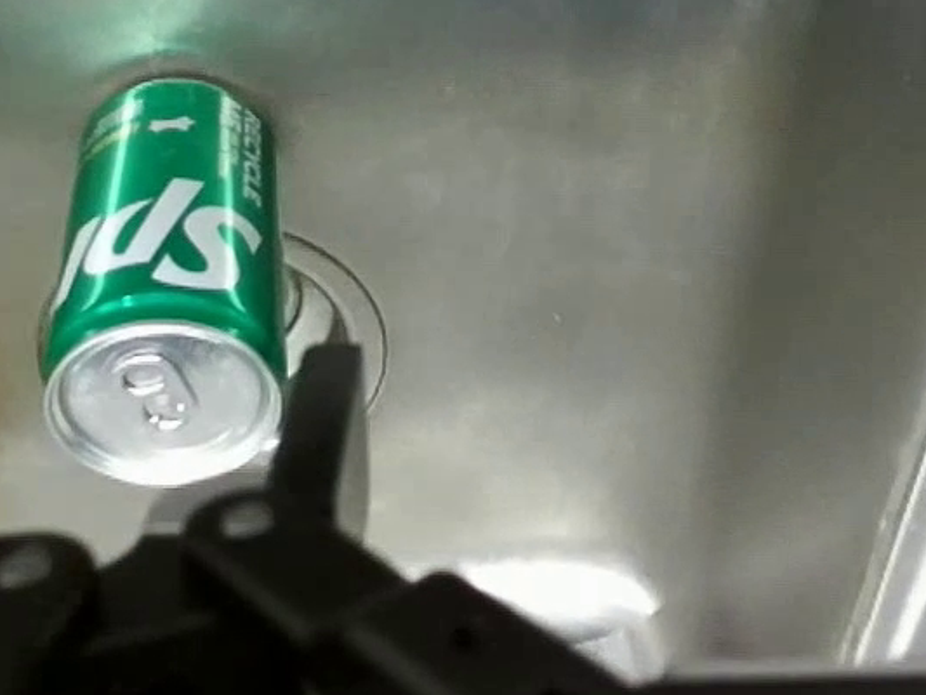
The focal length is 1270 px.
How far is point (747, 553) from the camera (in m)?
0.42
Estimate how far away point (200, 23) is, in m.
0.35
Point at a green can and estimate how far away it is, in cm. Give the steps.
Location: (165, 324)
Edges: (58, 282), (282, 282)
Size in the image = 282 - 58 = 224 px
Actual size: about 5.3 cm
Depth = focal length * actual size / size in the image = 1270 * 5.3 / 224 = 30.0 cm
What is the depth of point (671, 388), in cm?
44.5
